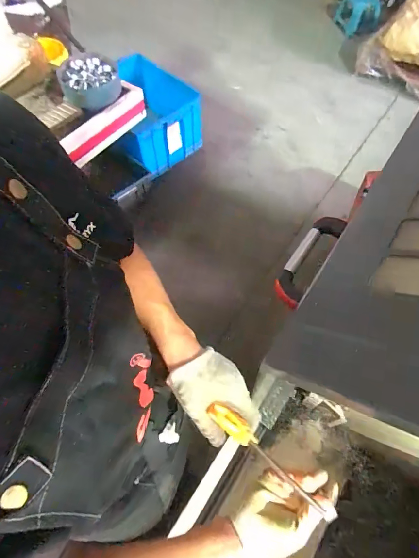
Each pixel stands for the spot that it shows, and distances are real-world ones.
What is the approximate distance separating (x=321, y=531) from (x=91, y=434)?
2.024ft

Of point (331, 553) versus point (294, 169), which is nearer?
point (331, 553)

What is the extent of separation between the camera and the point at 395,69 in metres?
2.27

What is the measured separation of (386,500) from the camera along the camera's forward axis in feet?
2.30

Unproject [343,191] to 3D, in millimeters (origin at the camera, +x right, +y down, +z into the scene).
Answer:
(756, -498, 1943)

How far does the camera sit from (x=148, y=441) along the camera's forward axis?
0.51m

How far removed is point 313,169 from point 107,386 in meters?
1.95

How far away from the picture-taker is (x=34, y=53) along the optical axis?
1.23m

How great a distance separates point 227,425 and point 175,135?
1756 mm

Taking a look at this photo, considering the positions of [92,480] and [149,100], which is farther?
[149,100]

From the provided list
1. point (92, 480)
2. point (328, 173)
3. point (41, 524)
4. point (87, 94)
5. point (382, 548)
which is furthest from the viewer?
point (328, 173)

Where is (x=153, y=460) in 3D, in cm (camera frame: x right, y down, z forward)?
(-7.8, 25.5, 50.6)

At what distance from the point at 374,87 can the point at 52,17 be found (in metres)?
2.13

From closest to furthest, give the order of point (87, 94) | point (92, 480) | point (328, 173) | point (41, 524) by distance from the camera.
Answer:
point (41, 524), point (92, 480), point (87, 94), point (328, 173)

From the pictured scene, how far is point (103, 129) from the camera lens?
126.2 cm

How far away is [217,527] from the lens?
431 millimetres

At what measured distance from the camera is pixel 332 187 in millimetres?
1972

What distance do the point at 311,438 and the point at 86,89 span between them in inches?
48.17

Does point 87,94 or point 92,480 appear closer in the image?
point 92,480

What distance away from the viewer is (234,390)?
1.366ft

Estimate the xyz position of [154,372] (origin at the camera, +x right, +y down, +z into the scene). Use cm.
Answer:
(-8.0, 13.6, 52.0)

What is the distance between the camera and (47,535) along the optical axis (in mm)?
275

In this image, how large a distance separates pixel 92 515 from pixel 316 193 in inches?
77.68
